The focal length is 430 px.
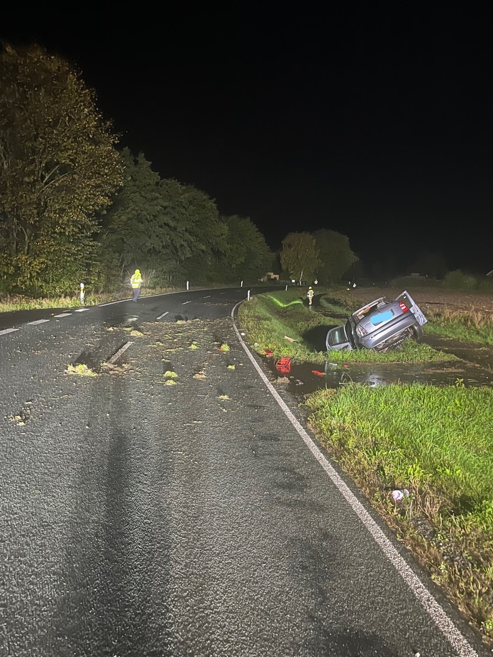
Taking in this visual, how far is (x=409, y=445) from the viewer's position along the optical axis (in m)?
5.35

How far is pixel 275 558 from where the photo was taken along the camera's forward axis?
3.10m

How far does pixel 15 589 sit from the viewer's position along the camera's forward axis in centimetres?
261

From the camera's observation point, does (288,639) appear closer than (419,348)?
Yes

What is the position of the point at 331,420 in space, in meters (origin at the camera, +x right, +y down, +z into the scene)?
(1.19, 1.29, 6.06)

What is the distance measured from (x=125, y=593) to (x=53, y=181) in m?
22.6

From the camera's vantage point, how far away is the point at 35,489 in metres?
3.81

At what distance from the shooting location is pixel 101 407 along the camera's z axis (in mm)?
6207

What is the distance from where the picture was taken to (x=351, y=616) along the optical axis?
8.63 ft

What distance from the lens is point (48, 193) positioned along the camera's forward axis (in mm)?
21128

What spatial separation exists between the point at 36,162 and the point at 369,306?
58.4 feet

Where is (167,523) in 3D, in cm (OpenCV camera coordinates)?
(-63, 156, 343)

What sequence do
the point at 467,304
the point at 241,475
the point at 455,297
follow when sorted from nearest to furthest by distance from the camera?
the point at 241,475
the point at 467,304
the point at 455,297

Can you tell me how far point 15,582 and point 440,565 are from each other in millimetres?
2911

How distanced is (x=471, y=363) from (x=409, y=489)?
812 cm

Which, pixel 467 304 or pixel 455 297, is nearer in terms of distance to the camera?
pixel 467 304

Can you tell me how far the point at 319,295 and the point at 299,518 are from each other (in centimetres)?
4923

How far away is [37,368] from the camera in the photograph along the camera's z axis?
8.01m

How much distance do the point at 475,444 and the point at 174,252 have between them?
44075 millimetres

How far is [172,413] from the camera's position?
6.17 meters

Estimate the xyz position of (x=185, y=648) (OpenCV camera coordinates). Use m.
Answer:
(-0.33, 1.72, 2.31)

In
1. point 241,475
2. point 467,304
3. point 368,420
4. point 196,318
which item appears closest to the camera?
point 241,475

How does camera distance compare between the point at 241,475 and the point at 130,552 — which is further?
the point at 241,475
